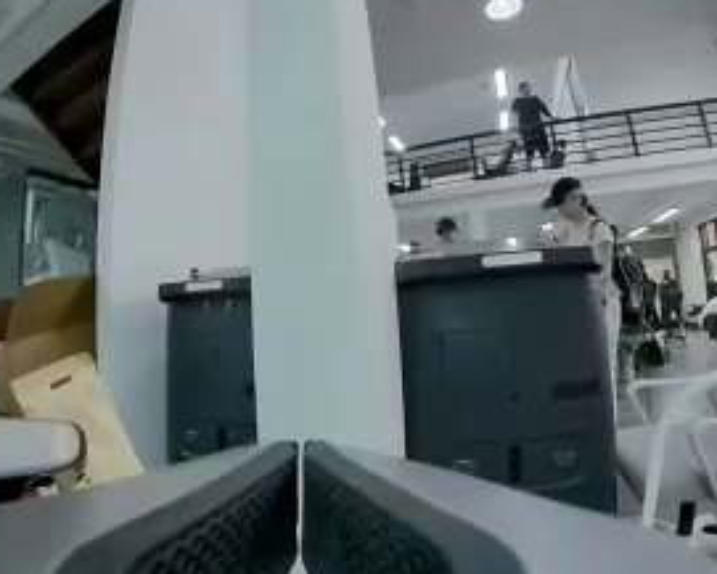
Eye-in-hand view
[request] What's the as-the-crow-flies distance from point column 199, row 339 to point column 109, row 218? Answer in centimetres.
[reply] ~56.3 centimetres
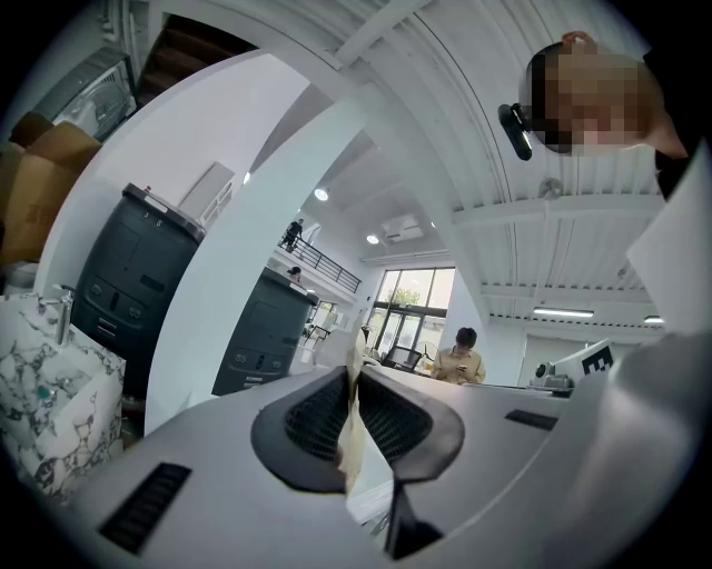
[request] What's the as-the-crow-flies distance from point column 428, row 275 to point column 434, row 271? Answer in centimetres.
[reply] ~23.5 centimetres
